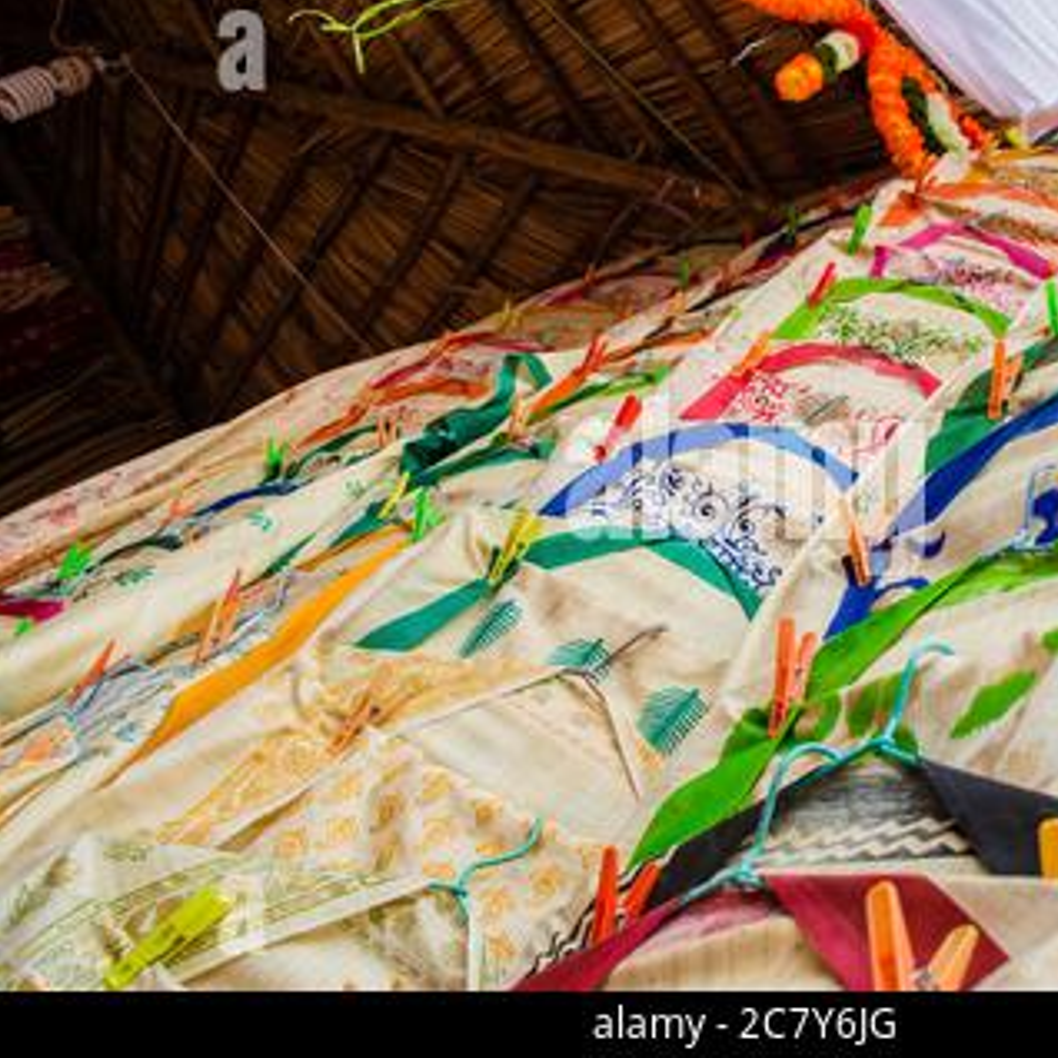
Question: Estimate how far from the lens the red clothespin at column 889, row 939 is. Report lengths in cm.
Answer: About 93.7 cm

